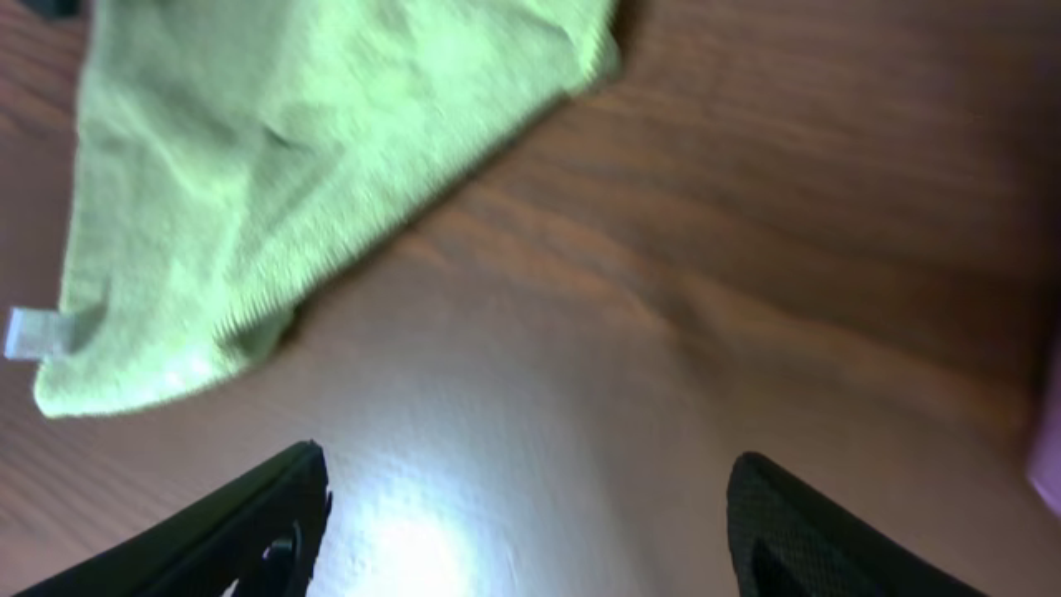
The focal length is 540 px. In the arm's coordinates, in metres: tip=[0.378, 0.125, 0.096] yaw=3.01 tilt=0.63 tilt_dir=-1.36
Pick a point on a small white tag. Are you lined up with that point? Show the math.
Small white tag: pixel (38, 329)
Spot straight below the gripper: (593, 436)
Error right in the picture ≈ -0.275 m
Error up in the picture ≈ 0.042 m
Picture right, in the arm's axes = (cos(yaw), sin(yaw)) = (cos(3.01), sin(3.01)) = (-0.991, 0.131)
Picture up, in the arm's axes = (-sin(yaw), cos(yaw)) = (-0.131, -0.991)
Move = error right · picture right + error up · picture up = -0.275 · (-0.991, 0.131) + 0.042 · (-0.131, -0.991) = (0.267, -0.078) m
Goal = tip + move = (0.378, 0.125) + (0.267, -0.078) = (0.645, 0.047) m
Distance to move = √(0.267² + (-0.078)²) = 0.278 m
Lined up (within 0.02 m)? 0.278 ≥ 0.02, so no
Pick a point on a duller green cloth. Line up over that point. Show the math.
Duller green cloth: pixel (285, 116)
Spot straight below the gripper: (593, 436)
Error right in the picture ≈ -0.139 m
Error up in the picture ≈ 0.138 m
Picture right, in the arm's axes = (cos(yaw), sin(yaw)) = (cos(3.01), sin(3.01)) = (-0.991, 0.131)
Picture up, in the arm's axes = (-sin(yaw), cos(yaw)) = (-0.131, -0.991)
Move = error right · picture right + error up · picture up = -0.139 · (-0.991, 0.131) + 0.138 · (-0.131, -0.991) = (0.120, -0.155) m
Goal = tip + move = (0.378, 0.125) + (0.120, -0.155) = (0.498, -0.030) m
Distance to move = √(0.120² + (-0.155)²) = 0.196 m
Lined up before the move (within 0.02 m)? 0.196 ≥ 0.02, so no
